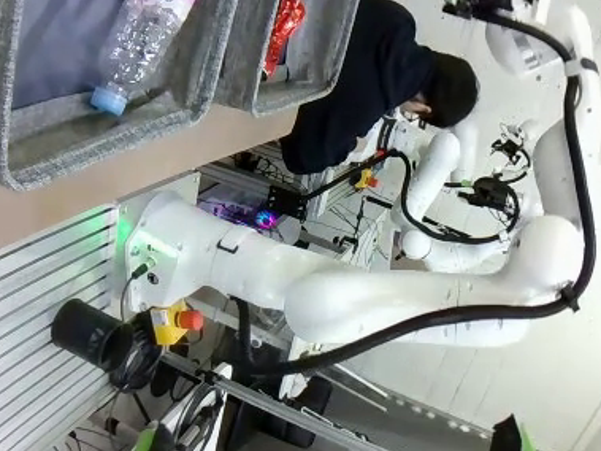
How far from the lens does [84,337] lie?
2.617 feet

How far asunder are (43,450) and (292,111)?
73.5 centimetres

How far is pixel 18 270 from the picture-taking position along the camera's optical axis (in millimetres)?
684

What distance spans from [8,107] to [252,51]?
0.36 metres

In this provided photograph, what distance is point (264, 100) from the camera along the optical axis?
72.9cm

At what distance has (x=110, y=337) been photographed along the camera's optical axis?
0.83 meters

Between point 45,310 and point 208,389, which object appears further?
point 208,389

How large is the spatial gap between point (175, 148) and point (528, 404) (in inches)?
149.52

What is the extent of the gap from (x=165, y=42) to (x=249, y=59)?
0.498 ft

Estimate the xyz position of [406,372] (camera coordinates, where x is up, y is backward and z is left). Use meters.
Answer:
(-1.070, -4.085, -0.786)

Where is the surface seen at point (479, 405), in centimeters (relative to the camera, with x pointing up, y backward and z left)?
(-129.1, -390.6, -131.4)

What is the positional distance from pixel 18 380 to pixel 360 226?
6.442 ft

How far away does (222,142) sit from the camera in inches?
31.58

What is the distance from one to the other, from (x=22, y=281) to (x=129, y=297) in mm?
266

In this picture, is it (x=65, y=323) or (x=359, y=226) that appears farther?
(x=359, y=226)

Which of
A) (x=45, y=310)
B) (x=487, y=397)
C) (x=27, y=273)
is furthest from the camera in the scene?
(x=487, y=397)

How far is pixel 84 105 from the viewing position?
1.632 feet

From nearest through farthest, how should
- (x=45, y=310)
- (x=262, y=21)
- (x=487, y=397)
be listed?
(x=262, y=21)
(x=45, y=310)
(x=487, y=397)

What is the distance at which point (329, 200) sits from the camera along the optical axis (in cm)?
227.0

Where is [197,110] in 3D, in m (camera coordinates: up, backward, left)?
(0.118, -0.573, 0.104)

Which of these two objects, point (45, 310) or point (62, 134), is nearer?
point (62, 134)

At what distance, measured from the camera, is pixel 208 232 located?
90.3 centimetres

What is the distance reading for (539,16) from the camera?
804 mm
